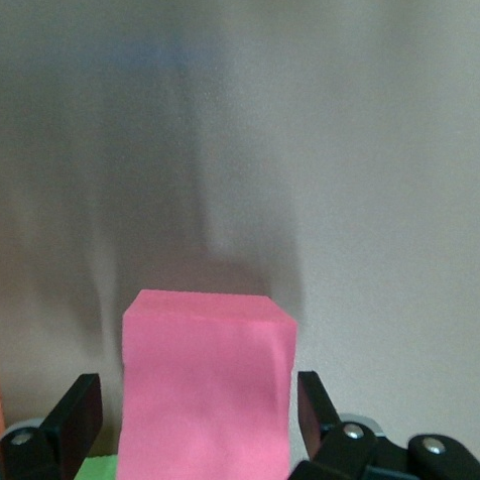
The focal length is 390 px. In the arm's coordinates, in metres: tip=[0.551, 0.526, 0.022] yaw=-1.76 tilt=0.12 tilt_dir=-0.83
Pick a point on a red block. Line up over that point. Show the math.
Red block: at (206, 384)
Going straight down, the gripper lands at: (199, 381)
Gap right in the picture ≈ 0.002 m
Gap up in the picture ≈ 0.013 m
Picture right, in the arm's axes = (cos(yaw), sin(yaw)) = (cos(-1.76), sin(-1.76)) = (-0.188, -0.982)
Picture up, in the arm's axes = (-sin(yaw), cos(yaw)) = (0.982, -0.188)
Move = gap right · picture right + gap up · picture up = 0.002 · (-0.188, -0.982) + 0.013 · (0.982, -0.188) = (0.012, -0.004) m
Goal = tip + move = (0.551, 0.526) + (0.012, -0.004) = (0.563, 0.522) m
Length of the move = √(0.012² + (-0.004)²) = 0.013 m
Already lined up (within 0.02 m)? 0.013 < 0.02, so yes
